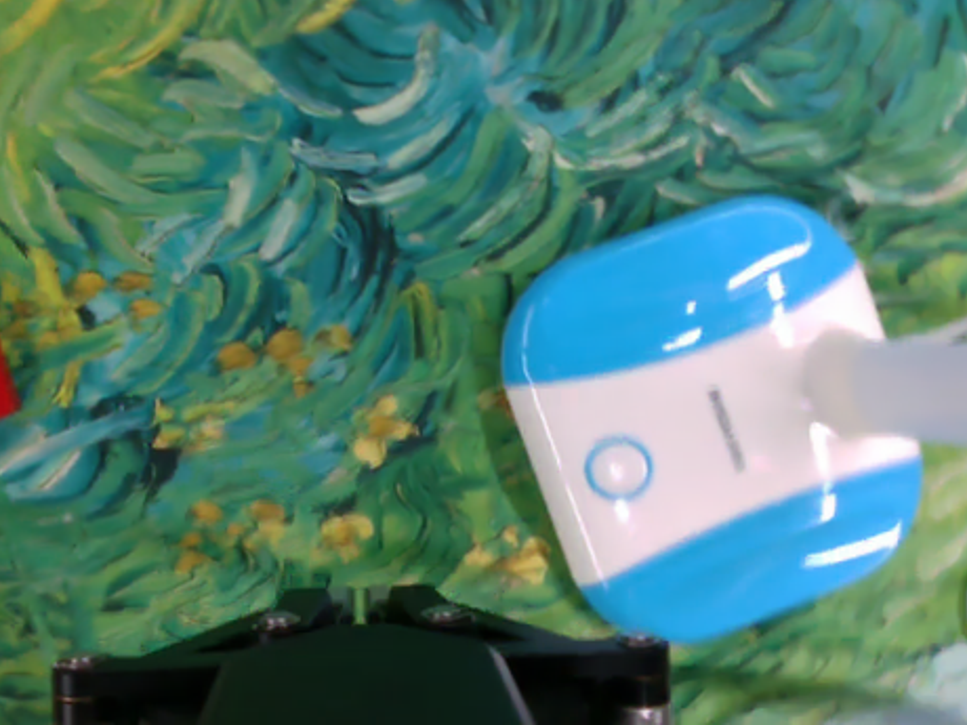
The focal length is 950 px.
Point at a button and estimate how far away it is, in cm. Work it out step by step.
Location: (619, 465)
Endpoints: (585, 468), (650, 468)
Span in the image = 650 − 585 = 65 px
Real span ≈ 2.6 cm
Depth = focal length × real span / span in the image = 950 × 2.6 / 65 = 38.0 cm
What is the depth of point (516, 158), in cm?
40.8
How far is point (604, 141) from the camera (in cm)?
41.1
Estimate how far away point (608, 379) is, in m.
0.386
